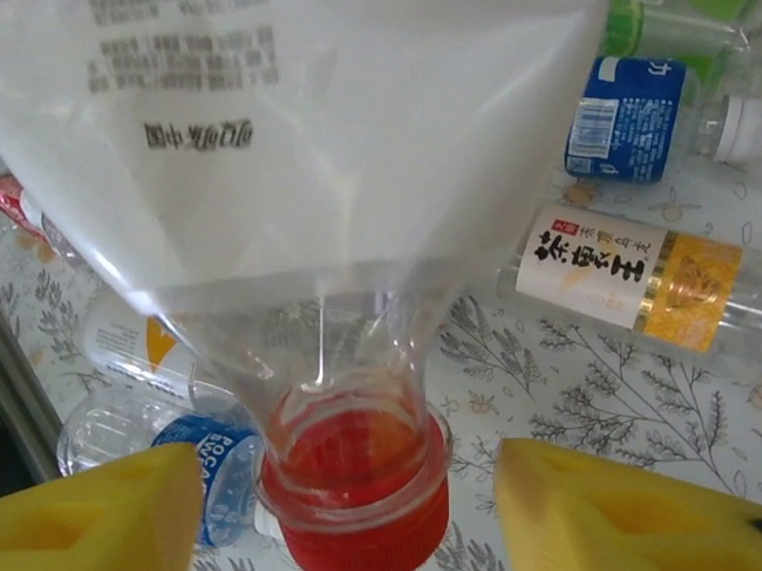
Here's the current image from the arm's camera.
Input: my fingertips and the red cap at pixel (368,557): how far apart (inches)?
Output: 0.7 in
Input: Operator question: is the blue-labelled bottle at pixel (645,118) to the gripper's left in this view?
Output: no
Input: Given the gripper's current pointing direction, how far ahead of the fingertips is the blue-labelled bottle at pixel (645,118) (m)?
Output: 0.188 m
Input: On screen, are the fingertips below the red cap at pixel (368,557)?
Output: no
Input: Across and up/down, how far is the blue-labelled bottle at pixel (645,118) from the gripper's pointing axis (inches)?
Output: 5.7 in to the right; 1.1 in up
